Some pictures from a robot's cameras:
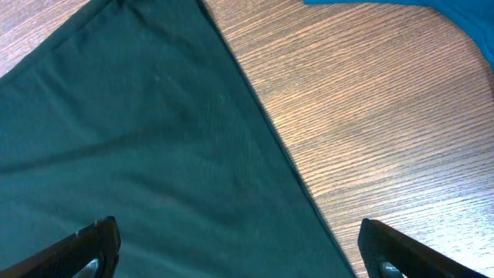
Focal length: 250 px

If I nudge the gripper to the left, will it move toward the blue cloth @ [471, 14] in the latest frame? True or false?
false
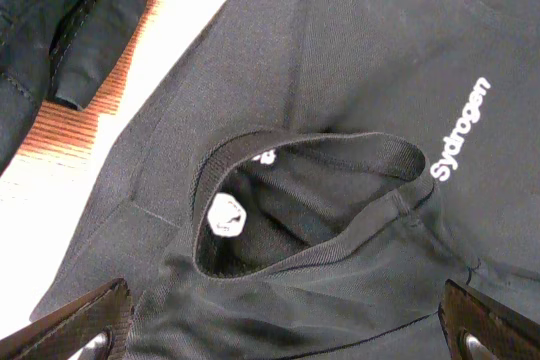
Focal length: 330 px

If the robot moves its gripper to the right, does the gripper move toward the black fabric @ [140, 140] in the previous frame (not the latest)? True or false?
false
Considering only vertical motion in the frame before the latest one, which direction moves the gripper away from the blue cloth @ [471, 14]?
down
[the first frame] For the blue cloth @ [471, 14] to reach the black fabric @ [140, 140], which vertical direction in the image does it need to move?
down
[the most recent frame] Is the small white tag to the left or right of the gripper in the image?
left
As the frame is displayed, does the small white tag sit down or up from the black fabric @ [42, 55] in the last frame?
down
